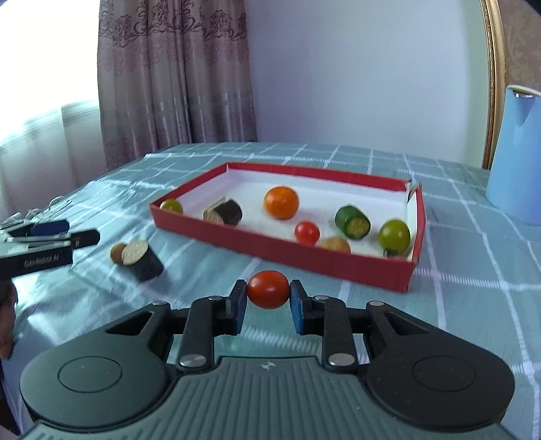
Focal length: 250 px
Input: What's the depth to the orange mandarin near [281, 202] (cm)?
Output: About 30.2 centimeters.
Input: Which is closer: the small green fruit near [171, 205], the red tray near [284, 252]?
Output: The red tray.
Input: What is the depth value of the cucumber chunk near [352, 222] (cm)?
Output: About 25.8 centimeters.
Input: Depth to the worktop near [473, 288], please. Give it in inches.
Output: About 7.1 inches.
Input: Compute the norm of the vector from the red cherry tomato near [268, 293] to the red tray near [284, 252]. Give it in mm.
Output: About 114 millimeters.
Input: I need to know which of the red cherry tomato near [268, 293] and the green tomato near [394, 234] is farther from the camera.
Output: The green tomato.
